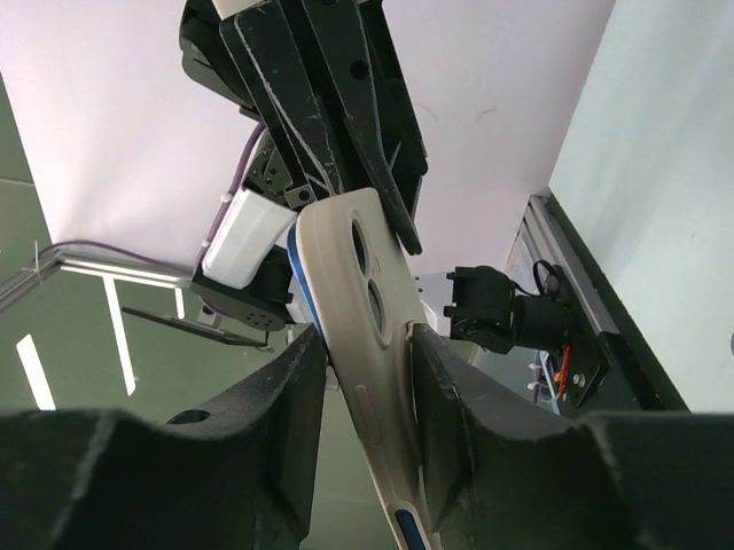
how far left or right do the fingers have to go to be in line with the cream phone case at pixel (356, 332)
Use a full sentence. The TCP must translate sideways to align with the cream phone case at pixel (356, 332), by 0.3 cm to the left.
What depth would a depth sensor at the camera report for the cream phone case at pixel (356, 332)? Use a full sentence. Along the camera's viewing axis, the cream phone case at pixel (356, 332) is 11.3 cm out.
